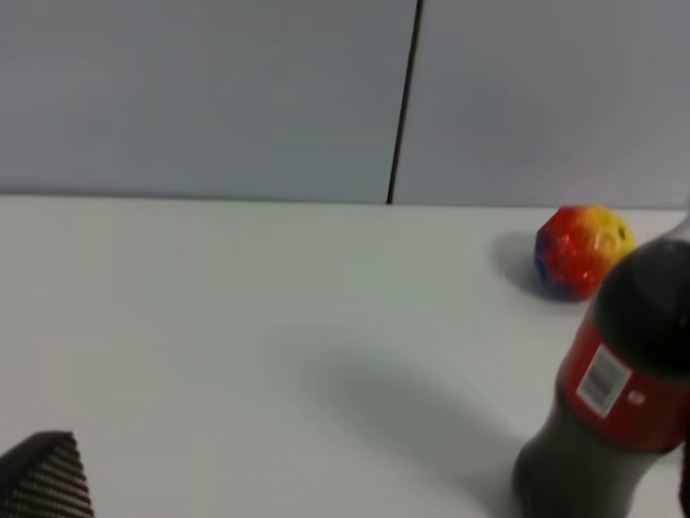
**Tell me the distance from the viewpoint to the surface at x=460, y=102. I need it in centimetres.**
approx. 52.5 cm

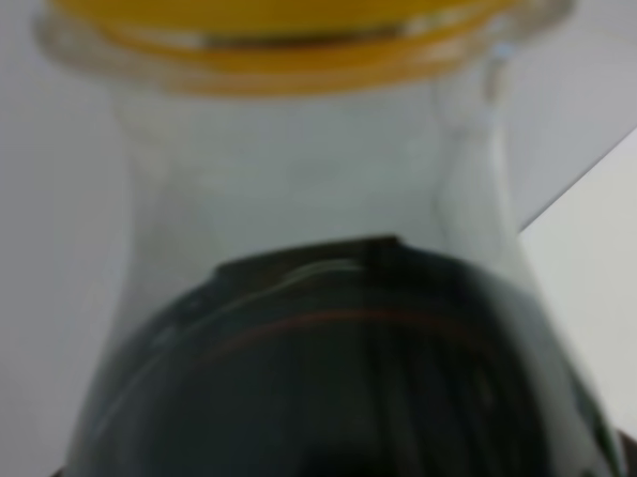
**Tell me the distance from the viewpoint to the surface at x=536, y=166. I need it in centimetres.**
approx. 38.4 cm

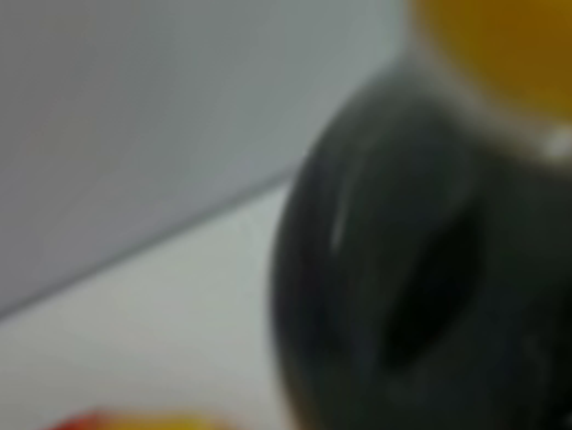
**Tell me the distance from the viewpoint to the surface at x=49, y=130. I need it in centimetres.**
approx. 28.9 cm

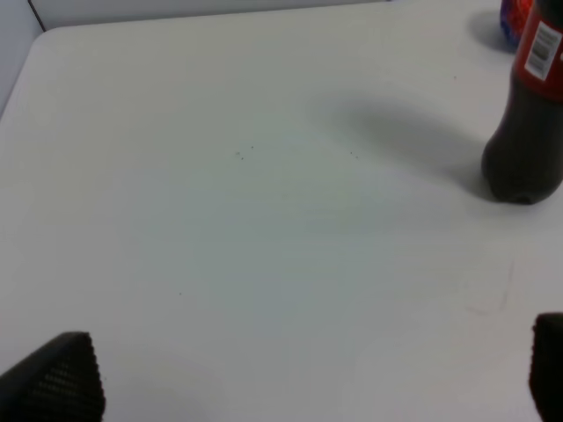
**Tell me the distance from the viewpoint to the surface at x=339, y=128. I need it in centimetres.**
approx. 47.8 cm

